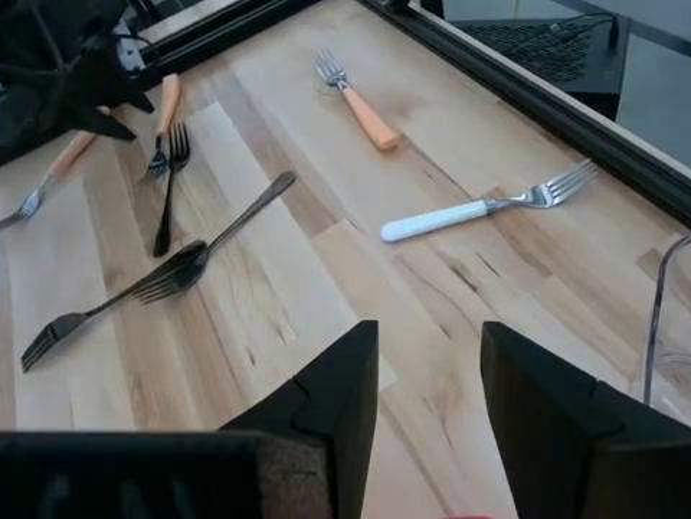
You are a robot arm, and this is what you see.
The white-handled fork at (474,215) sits 14 inches from the camera.
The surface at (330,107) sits 20 inches from the camera.
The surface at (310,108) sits 20 inches from the camera.
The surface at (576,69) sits 33 inches from the camera.
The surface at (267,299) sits 15 inches from the camera.
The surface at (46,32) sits 16 inches from the camera.
